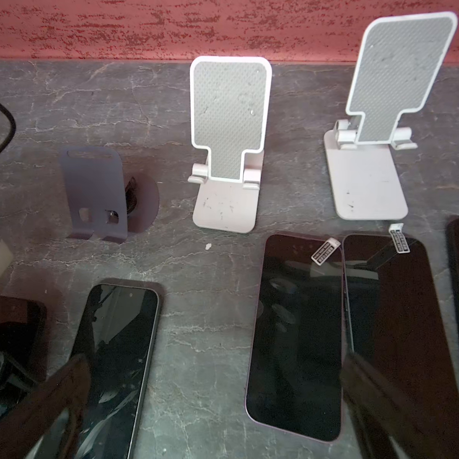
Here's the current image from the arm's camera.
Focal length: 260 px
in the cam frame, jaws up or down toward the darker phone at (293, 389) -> Shift down, then it points at the darker phone at (293, 389).
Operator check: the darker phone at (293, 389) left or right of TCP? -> I'm going with right.
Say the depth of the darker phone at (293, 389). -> About 199 mm from the camera.
